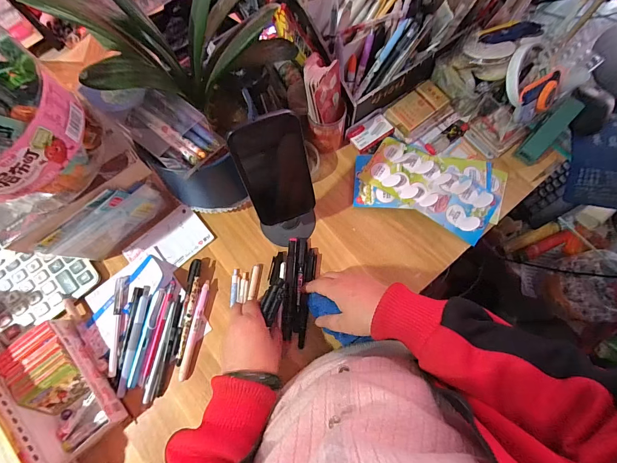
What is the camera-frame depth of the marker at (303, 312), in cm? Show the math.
Opposite edges: (312, 247), (298, 347)
True size across the view ≈ 15.0 cm
Size in the image = √((312 - 298)² + (347 - 247)²) = 101 px
Focal length ≈ 330 px
Depth = focal length · true size / size in the image = 330 · 15.0 / 101 = 49.0 cm
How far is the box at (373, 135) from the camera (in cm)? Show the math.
Opposite edges: (352, 144), (387, 119)
True size across the view ≈ 7.2 cm
Size in the image = √((387 - 352)² + (144 - 119)²) = 43 px
Depth = focal length · true size / size in the image = 330 · 7.2 / 43 = 55.3 cm
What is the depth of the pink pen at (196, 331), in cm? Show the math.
Opposite edges: (209, 283), (182, 381)
True size across the view ≈ 15.0 cm
Size in the image = √((209 - 182)² + (381 - 283)²) = 102 px
Depth = focal length · true size / size in the image = 330 · 15.0 / 102 = 48.5 cm
